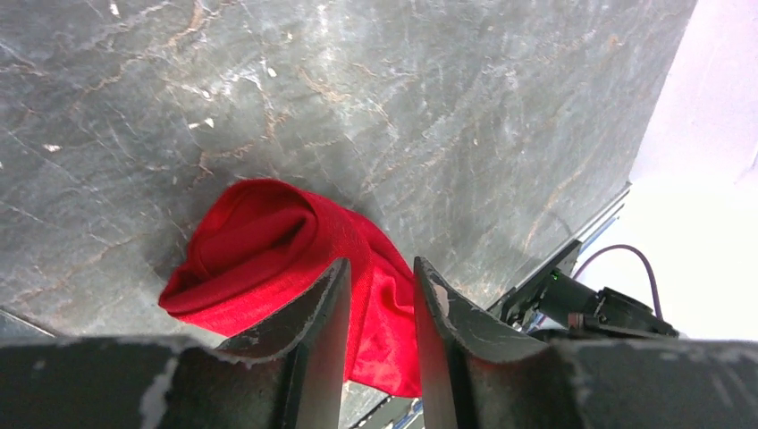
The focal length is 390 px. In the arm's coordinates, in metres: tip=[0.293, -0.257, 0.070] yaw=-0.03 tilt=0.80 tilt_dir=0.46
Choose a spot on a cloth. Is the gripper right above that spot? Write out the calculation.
Cloth: at (274, 232)
Going straight down, the gripper lands at: (344, 239)
Gap right in the image: about -0.024 m
Gap up in the image: about 0.009 m
Image right, in the arm's axes = (cos(yaw), sin(yaw)) = (cos(-0.03), sin(-0.03)) = (1.000, -0.030)
Image up, in the arm's axes = (-sin(yaw), cos(yaw)) = (0.030, 1.000)
Move = gap right * image right + gap up * image up = -0.024 * (1.000, -0.030) + 0.009 * (0.030, 1.000) = (-0.024, 0.010) m
Goal = tip + move = (0.293, -0.257) + (-0.024, 0.010) = (0.269, -0.247) m
Distance to move = sqrt((-0.024)^2 + 0.010^2) = 0.026 m
Lined up (within 0.02 m)? 0.026 >= 0.02, so no
